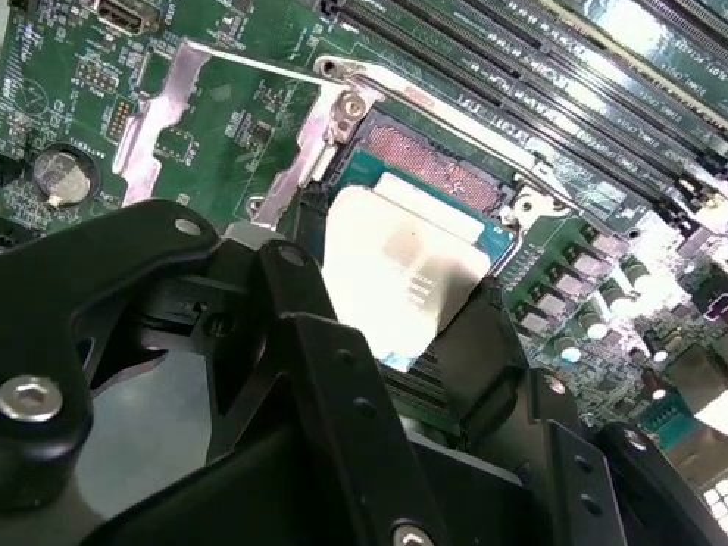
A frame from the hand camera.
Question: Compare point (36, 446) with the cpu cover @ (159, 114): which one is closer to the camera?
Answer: point (36, 446)

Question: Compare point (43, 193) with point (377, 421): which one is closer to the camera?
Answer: point (377, 421)

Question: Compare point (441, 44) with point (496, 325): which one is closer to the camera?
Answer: point (496, 325)

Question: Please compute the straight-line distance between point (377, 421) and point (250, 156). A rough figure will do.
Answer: My estimate is 149 mm.

